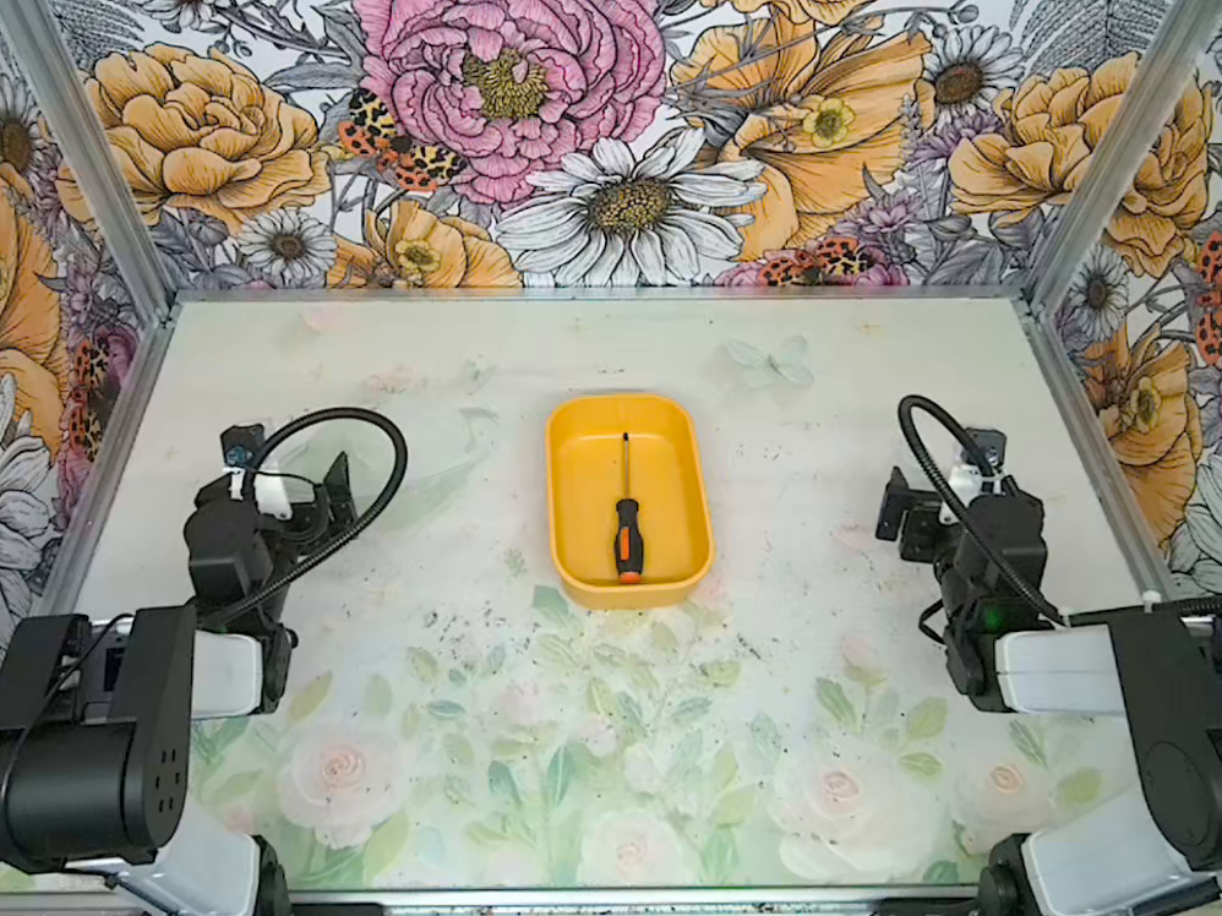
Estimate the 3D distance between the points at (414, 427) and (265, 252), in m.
0.332
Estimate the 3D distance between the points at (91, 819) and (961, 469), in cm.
70.5
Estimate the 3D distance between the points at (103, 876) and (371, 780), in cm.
36.4
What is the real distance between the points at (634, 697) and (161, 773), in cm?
51.2
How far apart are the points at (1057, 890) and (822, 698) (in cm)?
27.4
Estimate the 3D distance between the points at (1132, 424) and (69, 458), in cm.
124.1
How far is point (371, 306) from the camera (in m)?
1.239
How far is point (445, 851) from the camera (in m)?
0.810
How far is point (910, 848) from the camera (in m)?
0.813
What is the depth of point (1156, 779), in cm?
49.6
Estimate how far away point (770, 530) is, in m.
1.030
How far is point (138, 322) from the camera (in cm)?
124.4
